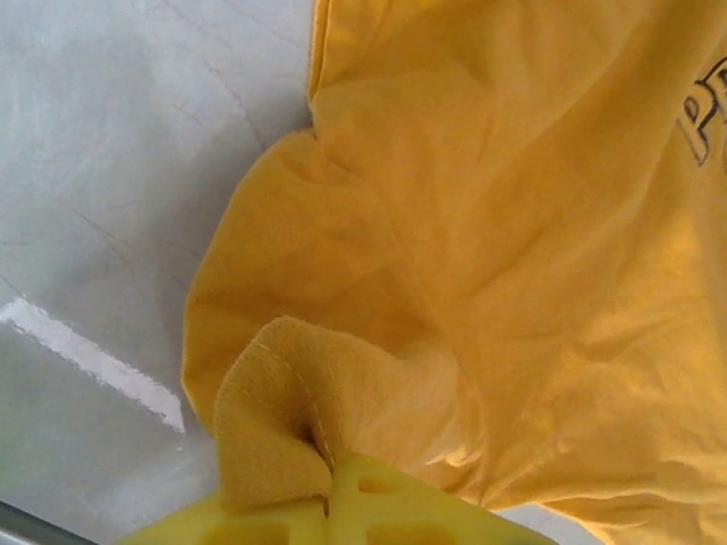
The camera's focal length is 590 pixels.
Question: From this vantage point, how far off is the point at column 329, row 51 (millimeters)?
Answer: 174 millimeters

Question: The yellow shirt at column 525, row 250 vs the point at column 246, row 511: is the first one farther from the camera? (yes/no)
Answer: Yes

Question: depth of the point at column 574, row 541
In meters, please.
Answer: 0.288 meters

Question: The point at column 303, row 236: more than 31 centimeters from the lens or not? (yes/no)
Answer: No

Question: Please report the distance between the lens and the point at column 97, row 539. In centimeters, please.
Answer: 19.0 centimeters

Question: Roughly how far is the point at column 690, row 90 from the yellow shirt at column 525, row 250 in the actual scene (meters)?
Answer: 0.088 meters

